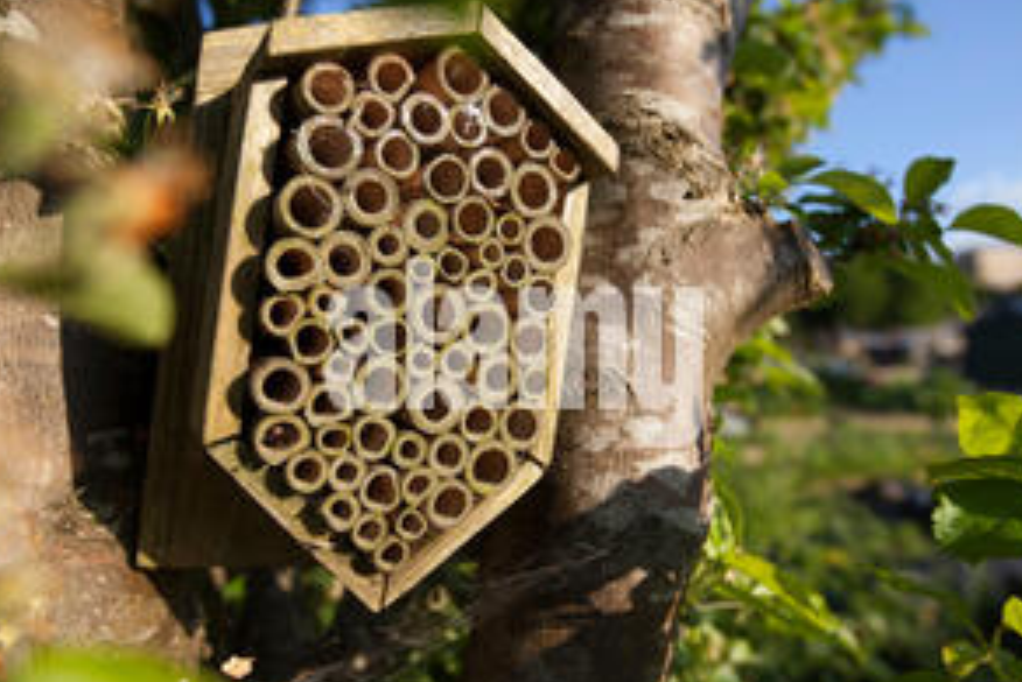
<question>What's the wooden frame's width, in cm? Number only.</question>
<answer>18.6</answer>
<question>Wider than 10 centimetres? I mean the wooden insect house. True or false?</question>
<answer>True.</answer>
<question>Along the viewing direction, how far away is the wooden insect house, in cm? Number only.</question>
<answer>37.9</answer>
